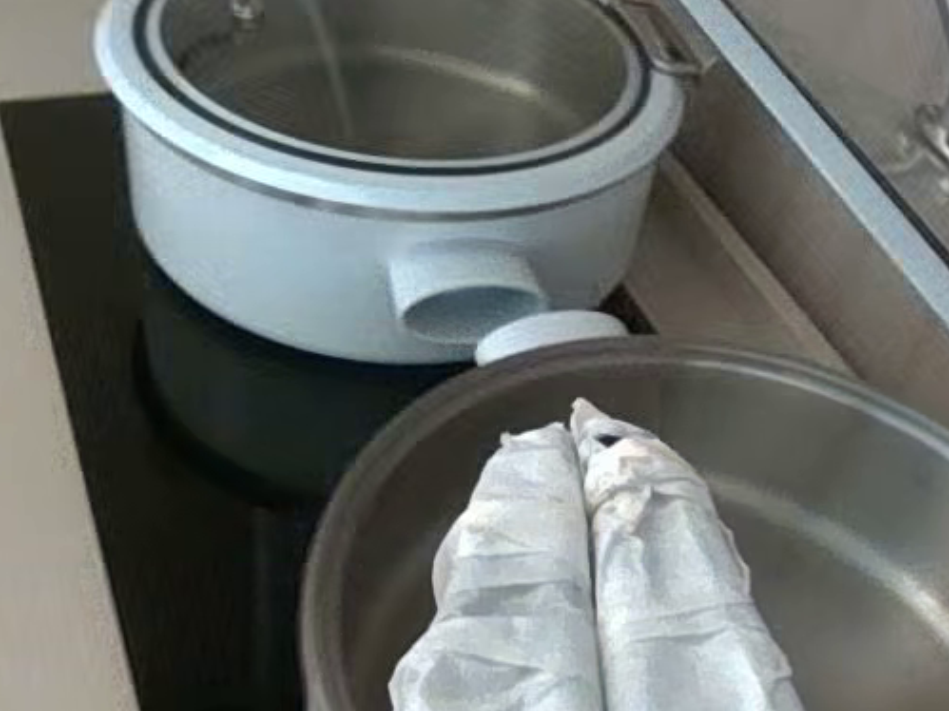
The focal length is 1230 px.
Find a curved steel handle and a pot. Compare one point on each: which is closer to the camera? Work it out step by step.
Curved steel handle: at (236, 0), depth ≈ 74.0 cm
Pot: at (396, 96), depth ≈ 85.2 cm
Depths: 74.0 < 85.2
Answer: curved steel handle
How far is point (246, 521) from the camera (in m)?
0.612
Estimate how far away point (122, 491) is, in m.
0.617
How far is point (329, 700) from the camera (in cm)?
41.6
